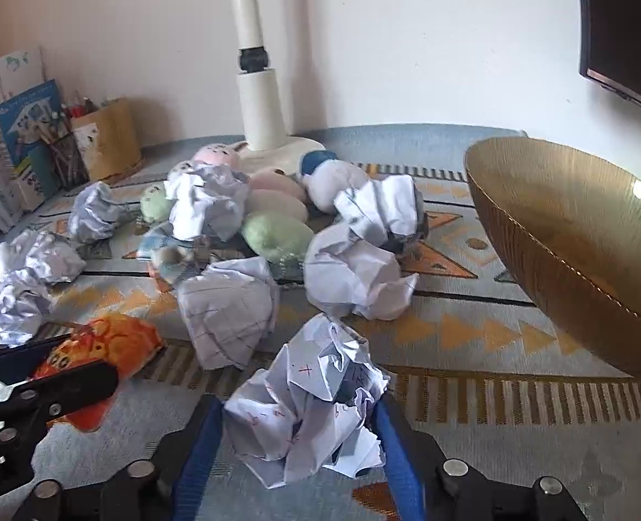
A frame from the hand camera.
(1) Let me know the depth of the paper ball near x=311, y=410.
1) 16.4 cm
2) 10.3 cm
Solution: 2
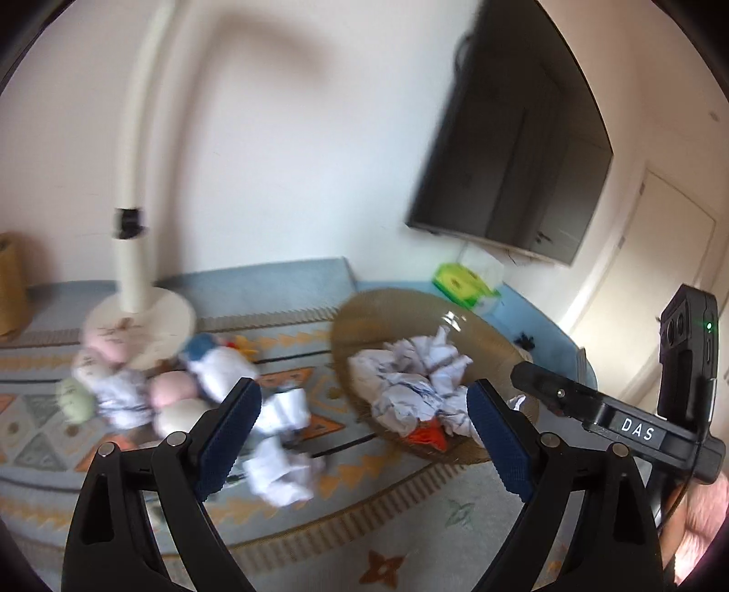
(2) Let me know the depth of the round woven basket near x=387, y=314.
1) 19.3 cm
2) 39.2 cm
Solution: 2
